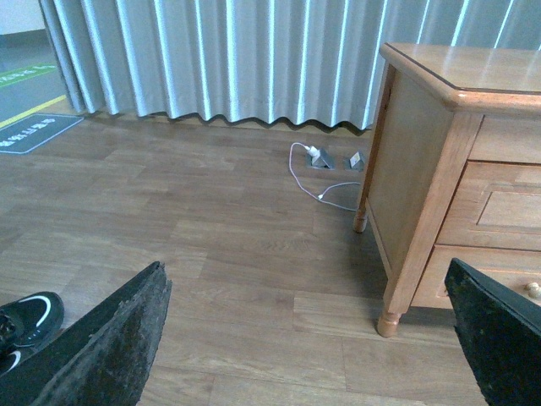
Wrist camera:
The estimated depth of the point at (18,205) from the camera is 1.11 meters.
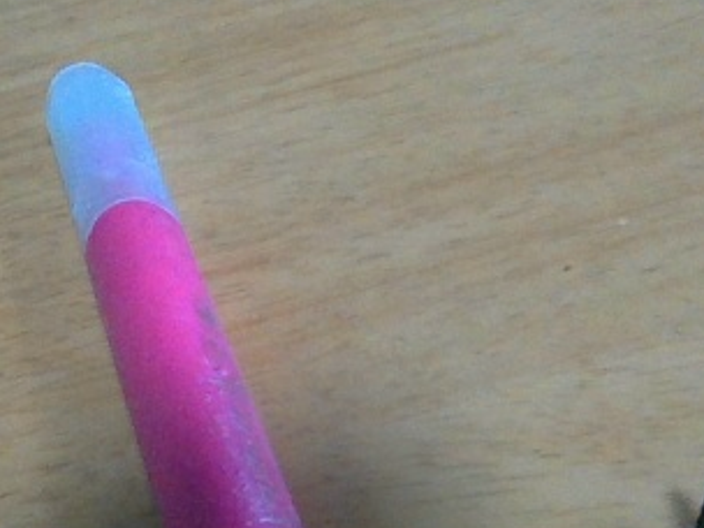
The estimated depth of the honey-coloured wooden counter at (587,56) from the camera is 0.17 meters.
